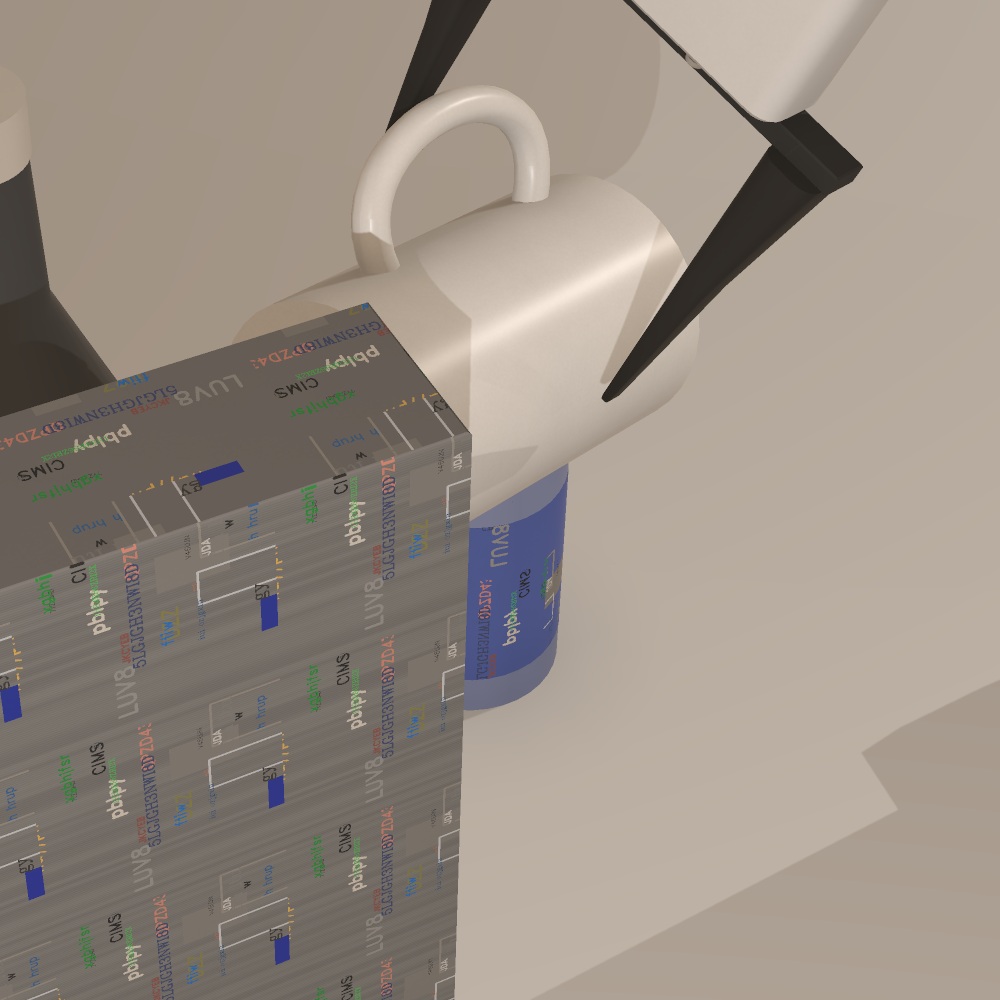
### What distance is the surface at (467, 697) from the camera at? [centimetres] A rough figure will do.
around 93 centimeters

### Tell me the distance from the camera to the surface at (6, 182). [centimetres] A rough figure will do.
around 68 centimeters

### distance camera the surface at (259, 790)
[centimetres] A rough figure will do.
around 65 centimeters

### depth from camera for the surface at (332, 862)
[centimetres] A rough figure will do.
around 68 centimeters

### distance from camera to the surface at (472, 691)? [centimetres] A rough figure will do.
around 93 centimeters

